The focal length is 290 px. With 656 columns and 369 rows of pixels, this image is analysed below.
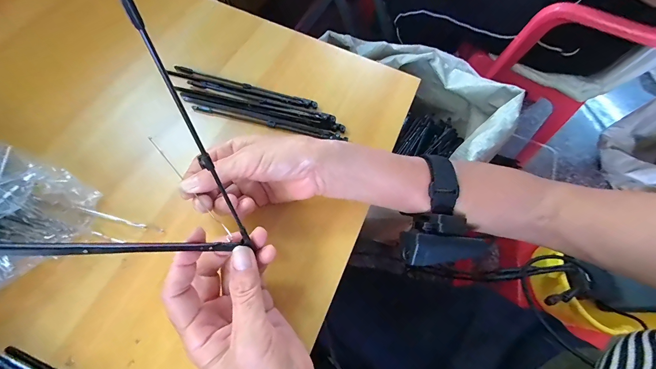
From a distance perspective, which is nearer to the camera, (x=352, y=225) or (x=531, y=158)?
(x=352, y=225)

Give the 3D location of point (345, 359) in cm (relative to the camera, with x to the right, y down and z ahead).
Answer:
(2.3, 23.1, 37.7)

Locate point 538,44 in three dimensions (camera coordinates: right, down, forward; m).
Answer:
(0.444, -0.296, 0.601)

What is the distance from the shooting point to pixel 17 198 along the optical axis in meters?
0.25

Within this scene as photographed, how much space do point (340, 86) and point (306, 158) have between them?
154 millimetres

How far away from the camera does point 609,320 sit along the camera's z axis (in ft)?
1.60

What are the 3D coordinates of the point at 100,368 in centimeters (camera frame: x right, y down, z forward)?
(-17.6, 14.2, 22.1)

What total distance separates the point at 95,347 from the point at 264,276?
13.9 cm

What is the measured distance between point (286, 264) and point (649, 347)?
0.29 m

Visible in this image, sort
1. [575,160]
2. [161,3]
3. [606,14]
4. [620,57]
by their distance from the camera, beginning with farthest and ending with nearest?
[575,160]
[620,57]
[606,14]
[161,3]

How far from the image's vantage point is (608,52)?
549mm

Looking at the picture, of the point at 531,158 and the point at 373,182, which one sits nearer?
the point at 373,182

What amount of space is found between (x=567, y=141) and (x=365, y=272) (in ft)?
3.24

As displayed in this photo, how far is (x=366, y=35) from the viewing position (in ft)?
3.95

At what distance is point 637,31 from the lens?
492 mm

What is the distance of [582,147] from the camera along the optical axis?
3.185 ft

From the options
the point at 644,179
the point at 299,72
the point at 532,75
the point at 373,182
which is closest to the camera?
the point at 373,182

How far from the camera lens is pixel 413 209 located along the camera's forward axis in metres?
0.27

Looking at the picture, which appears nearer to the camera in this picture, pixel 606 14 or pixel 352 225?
pixel 352 225

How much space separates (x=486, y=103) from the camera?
477 millimetres

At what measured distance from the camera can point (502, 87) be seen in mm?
440

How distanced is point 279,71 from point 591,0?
2.029 ft

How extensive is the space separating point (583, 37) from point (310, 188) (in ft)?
2.10
